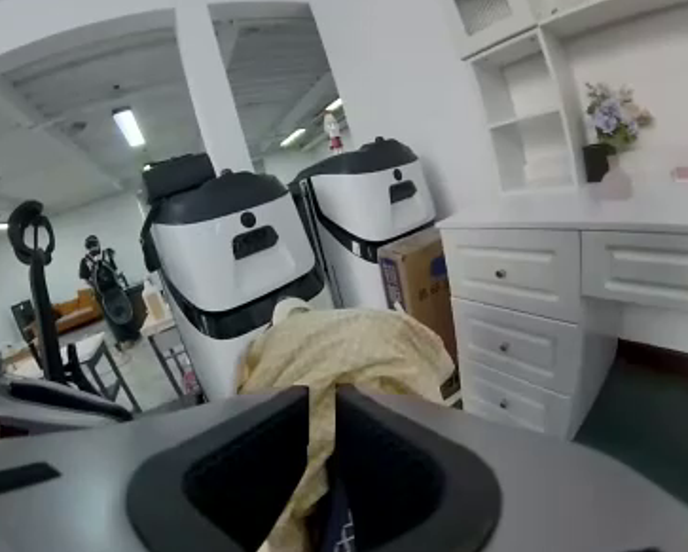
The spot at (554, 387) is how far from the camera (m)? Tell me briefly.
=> Around 0.66 m.
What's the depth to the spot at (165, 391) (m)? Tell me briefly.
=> 2.07 m, roughly.
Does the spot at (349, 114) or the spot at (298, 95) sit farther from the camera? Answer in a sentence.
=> My answer is the spot at (298, 95).
